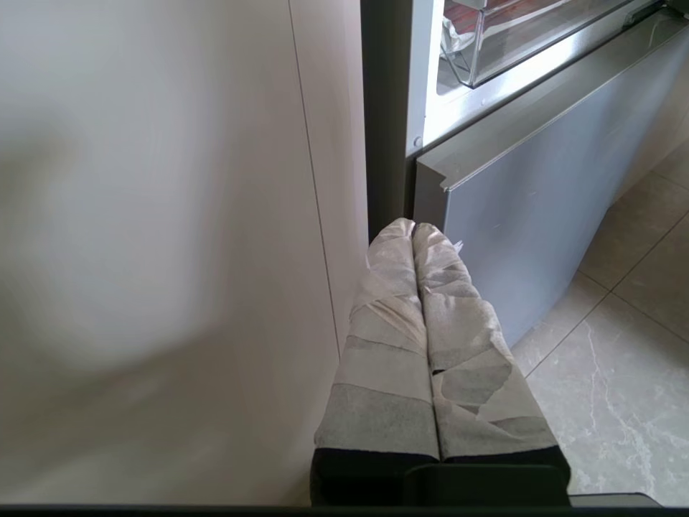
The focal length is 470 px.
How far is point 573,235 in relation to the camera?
921mm

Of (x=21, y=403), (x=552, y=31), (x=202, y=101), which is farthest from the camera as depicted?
(x=552, y=31)

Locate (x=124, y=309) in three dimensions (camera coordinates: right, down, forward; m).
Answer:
(-0.178, 0.042, 0.389)

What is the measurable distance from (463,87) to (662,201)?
1.358 metres

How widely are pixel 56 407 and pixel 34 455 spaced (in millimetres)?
57

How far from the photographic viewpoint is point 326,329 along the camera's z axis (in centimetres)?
63.5

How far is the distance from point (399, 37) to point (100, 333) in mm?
351

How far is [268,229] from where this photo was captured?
17.48 inches

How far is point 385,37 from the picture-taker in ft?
1.355

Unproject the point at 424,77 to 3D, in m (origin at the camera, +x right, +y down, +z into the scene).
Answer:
(0.077, -0.173, 0.444)

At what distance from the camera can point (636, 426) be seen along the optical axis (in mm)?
1058

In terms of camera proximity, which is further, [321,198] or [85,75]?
[321,198]

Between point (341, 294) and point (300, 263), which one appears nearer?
point (300, 263)

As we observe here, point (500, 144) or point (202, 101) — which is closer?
point (202, 101)

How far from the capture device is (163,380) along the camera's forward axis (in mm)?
474

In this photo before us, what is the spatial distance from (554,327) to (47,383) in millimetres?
1176

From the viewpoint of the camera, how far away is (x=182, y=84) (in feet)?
1.017

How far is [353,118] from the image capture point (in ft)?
1.433

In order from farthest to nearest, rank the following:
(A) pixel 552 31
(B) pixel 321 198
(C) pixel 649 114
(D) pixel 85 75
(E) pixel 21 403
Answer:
(C) pixel 649 114
(A) pixel 552 31
(B) pixel 321 198
(E) pixel 21 403
(D) pixel 85 75

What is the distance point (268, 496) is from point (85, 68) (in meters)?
0.810

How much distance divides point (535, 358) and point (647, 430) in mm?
294

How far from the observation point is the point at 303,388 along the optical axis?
69.7cm

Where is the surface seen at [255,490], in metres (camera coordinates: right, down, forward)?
(-0.152, 0.396, 0.803)
